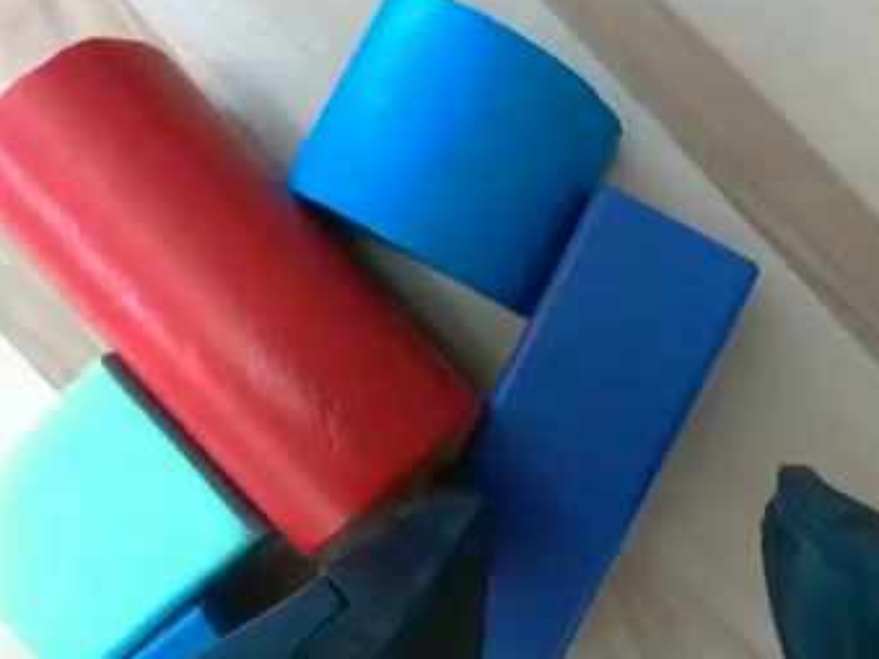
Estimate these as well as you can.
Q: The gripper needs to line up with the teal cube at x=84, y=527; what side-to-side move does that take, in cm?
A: 6.4 cm to the left or so.
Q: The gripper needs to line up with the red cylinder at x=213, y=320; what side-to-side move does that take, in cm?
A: 4.6 cm to the left or so.
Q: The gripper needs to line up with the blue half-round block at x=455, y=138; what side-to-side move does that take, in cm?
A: 2.0 cm to the left or so.
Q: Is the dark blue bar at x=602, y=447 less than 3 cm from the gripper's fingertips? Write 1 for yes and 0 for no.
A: 1
